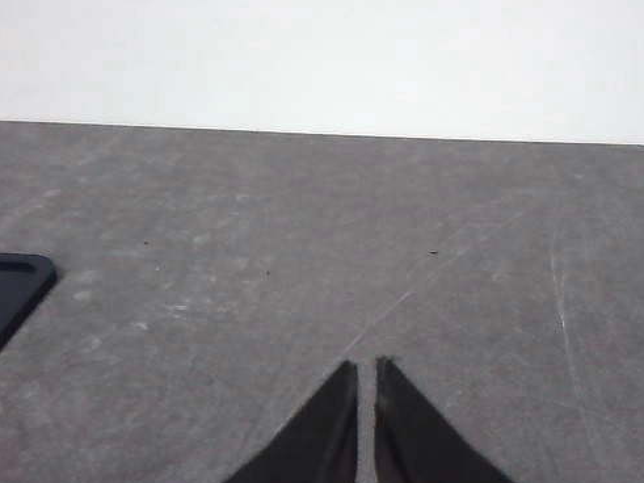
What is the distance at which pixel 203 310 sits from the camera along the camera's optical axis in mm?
397

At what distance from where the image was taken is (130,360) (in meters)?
0.353

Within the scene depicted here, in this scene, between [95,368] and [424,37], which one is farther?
[424,37]

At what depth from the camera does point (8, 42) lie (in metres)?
0.704

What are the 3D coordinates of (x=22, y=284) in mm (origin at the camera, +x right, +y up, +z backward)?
(-199, -28, -416)

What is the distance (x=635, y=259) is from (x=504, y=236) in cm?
10.4

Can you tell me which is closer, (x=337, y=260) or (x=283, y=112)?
(x=337, y=260)

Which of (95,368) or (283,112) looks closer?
(95,368)

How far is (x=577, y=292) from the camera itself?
41.9cm

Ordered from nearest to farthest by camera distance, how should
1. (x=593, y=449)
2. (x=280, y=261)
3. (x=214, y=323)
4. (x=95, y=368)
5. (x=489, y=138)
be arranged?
(x=593, y=449) → (x=95, y=368) → (x=214, y=323) → (x=280, y=261) → (x=489, y=138)

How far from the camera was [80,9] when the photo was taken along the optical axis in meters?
0.683

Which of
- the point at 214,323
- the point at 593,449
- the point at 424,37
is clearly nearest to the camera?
the point at 593,449

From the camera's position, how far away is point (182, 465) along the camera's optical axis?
0.286 meters

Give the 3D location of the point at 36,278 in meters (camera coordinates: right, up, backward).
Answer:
(-0.191, -0.025, -0.415)

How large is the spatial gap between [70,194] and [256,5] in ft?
0.954

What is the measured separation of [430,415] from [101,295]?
353 mm

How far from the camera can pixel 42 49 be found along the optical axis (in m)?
0.705

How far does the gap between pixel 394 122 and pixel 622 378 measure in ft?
1.479

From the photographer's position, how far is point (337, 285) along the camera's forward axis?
1.392ft

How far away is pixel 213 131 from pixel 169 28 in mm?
123

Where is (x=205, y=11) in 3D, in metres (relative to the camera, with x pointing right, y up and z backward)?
(-0.129, 0.257, -0.674)

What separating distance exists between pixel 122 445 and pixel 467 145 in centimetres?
54.0

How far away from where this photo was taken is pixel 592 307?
0.401 m
